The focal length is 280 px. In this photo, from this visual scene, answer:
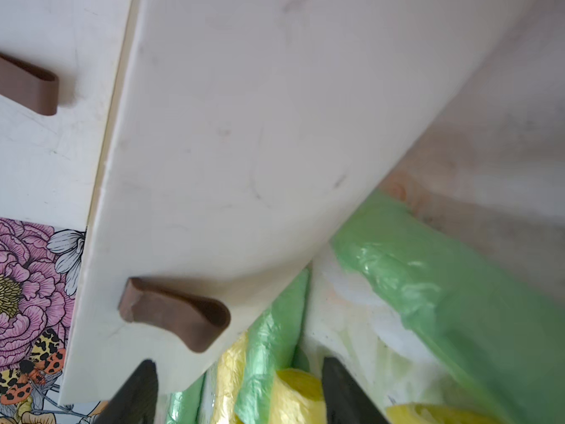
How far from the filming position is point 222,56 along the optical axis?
5.4cm

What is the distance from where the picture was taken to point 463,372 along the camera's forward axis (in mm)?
103

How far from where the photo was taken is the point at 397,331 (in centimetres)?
15.7

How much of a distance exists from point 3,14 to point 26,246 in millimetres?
567

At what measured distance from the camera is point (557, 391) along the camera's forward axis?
89 mm

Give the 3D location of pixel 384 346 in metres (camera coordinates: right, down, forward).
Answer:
(0.052, 0.067, 0.161)

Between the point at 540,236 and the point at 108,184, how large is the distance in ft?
0.498

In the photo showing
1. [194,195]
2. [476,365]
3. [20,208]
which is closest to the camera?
[194,195]

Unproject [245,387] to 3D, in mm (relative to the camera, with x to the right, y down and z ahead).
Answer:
(-28, 117, 202)

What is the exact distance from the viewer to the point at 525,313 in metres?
0.103

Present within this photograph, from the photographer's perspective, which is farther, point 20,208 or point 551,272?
point 20,208

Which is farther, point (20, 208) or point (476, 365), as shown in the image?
point (20, 208)

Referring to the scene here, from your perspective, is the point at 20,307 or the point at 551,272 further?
the point at 20,307

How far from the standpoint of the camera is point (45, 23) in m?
0.128

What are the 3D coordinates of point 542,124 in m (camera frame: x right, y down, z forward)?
(0.100, -0.032, 0.128)

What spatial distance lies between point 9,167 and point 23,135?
0.033 meters

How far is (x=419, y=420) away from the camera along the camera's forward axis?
0.370ft

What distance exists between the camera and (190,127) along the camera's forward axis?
62mm

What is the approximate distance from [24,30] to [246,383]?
242mm

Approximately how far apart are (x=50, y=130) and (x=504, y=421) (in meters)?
0.257

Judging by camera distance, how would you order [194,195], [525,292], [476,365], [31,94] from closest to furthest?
[194,195]
[476,365]
[525,292]
[31,94]

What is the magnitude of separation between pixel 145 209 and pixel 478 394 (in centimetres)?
11.6

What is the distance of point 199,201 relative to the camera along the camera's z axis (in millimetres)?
78
